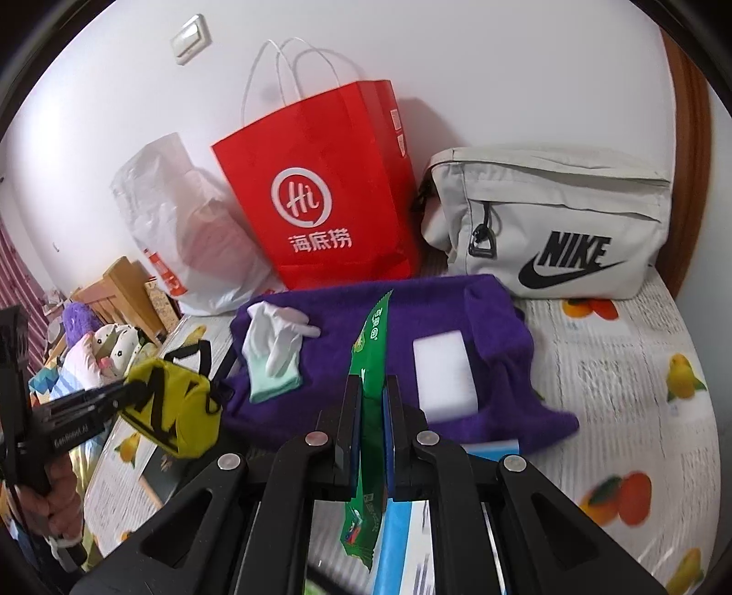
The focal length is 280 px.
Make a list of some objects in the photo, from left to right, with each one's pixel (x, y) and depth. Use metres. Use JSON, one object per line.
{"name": "white plastic bag", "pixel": [201, 256], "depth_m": 0.371}
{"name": "white glove", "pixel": [276, 333], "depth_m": 0.339}
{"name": "red paper bag", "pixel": [324, 182], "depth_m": 0.304}
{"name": "white sponge", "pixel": [446, 389], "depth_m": 0.229}
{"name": "purple towel", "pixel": [499, 345], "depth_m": 0.243}
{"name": "gray Nike bag", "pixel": [567, 221], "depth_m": 0.239}

